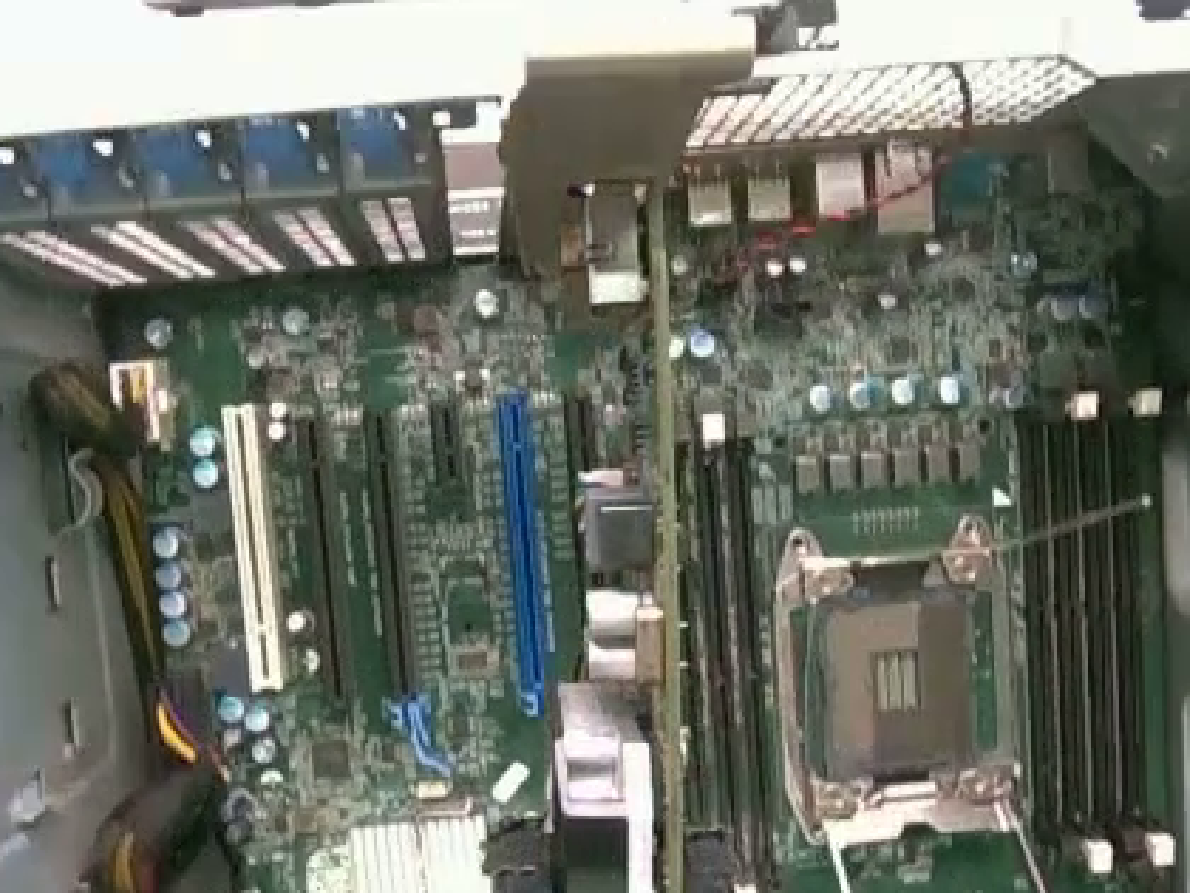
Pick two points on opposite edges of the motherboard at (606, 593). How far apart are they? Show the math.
Physical size ~ 31.8 cm
Edge pixels: (160, 607), (1156, 576)
Size in pixels = sqrt((1156 - 160)**2 + (607 - 576)**2) = 996 px
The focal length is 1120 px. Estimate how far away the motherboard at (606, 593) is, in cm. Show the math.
Distance = focal length * physical size / size in pixels = 1120 * 31.8 / 996 = 35.8 cm
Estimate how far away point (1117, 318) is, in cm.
35.5
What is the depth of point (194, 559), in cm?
34.5
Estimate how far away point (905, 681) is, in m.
0.360
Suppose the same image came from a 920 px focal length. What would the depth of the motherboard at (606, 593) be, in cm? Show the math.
Distance = focal length * physical size / size in pixels = 920 * 31.8 / 996 = 29.4 cm
